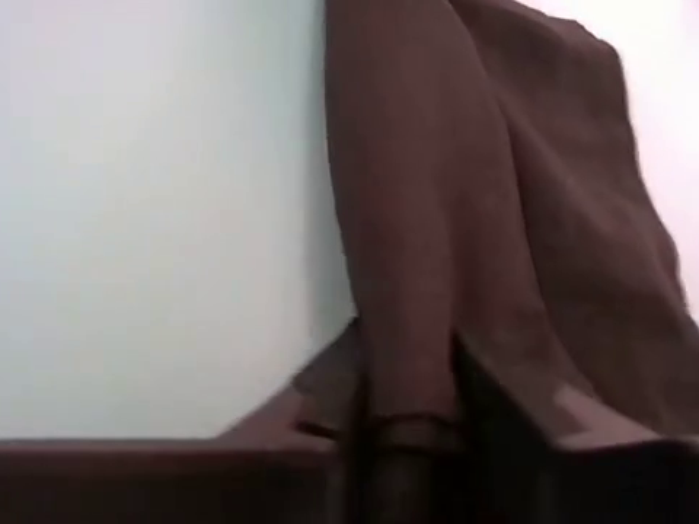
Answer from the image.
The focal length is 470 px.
the spot at [510, 178] depth (from camera): 133 millimeters
the spot at [424, 326] vs the spot at [455, 117] closest: The spot at [424, 326]
range to the spot at [417, 80]: 124 millimeters
